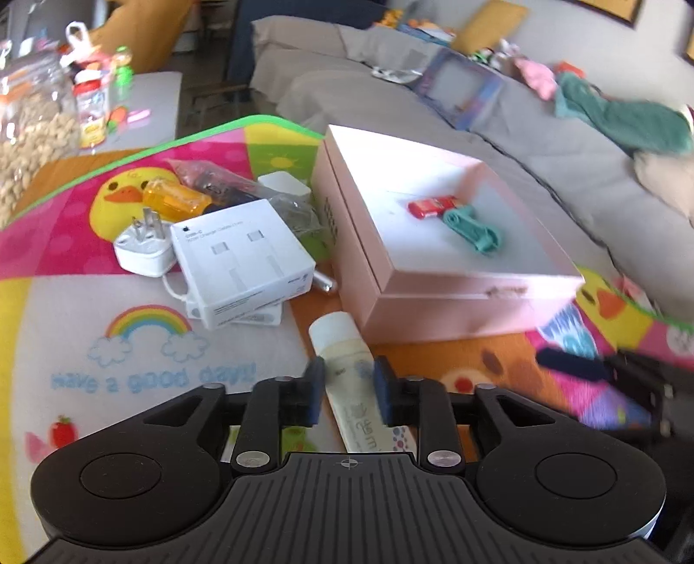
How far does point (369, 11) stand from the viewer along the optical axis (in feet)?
5.219

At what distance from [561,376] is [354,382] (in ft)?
0.731

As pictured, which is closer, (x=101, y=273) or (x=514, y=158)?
(x=101, y=273)

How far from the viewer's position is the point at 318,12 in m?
1.492

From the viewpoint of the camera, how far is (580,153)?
28.66 inches

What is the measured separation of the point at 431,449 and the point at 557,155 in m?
1.069

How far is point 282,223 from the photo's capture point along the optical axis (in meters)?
0.197

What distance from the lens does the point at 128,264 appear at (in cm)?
18.0

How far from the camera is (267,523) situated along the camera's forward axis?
0.042 m

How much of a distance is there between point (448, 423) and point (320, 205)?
0.233 meters

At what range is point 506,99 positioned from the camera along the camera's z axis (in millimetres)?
926

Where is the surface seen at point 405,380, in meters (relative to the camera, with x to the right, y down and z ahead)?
(0.019, 0.031, 0.101)

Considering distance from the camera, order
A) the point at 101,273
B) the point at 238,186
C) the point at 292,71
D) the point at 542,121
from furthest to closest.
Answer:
the point at 292,71 → the point at 542,121 → the point at 238,186 → the point at 101,273

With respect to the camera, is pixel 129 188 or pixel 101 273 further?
pixel 129 188

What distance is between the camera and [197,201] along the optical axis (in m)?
0.223

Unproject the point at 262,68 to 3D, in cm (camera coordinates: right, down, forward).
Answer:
(-45.6, -116.0, 140.3)

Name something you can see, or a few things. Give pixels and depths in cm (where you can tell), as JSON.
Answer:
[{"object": "white plug", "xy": [143, 250], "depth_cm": 17.7}, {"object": "red toy car", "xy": [434, 206], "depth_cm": 34.0}, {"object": "lotion tube", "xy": [347, 369]}, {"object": "cartoon-printed play mat", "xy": [130, 347], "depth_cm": 15.5}, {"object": "open pink cardboard box", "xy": [434, 278], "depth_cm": 17.1}, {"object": "white cable box", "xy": [243, 256]}]

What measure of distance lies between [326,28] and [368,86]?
0.912m
